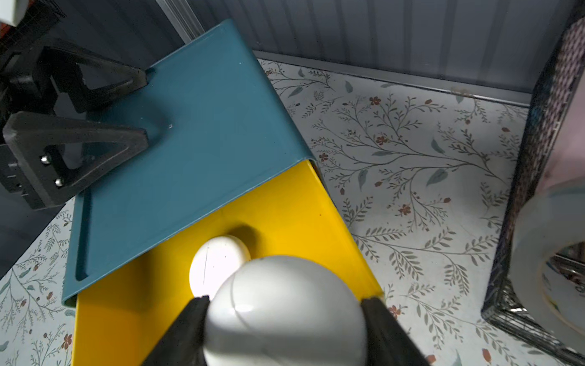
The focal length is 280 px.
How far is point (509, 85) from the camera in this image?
39.7 cm

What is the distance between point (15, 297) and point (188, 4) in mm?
667

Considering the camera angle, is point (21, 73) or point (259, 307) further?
point (21, 73)

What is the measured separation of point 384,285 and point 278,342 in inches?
11.54

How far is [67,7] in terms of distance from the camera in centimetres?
51.1

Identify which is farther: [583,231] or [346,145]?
[346,145]

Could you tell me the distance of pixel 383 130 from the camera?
43.1cm

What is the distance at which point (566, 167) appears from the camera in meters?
0.232

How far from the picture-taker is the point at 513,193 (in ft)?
1.082

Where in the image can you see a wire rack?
(550,88)

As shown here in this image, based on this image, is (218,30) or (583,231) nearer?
(583,231)

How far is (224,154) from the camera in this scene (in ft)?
0.661

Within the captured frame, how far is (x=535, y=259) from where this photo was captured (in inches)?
8.09

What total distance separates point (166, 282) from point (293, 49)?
506mm

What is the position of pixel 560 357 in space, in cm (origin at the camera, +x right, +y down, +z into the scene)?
(23.9, 14.3, 27.0)

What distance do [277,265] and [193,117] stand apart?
180 millimetres

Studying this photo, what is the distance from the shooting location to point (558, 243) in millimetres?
194

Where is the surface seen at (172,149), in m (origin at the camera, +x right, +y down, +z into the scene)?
(-0.096, -0.025, 0.221)
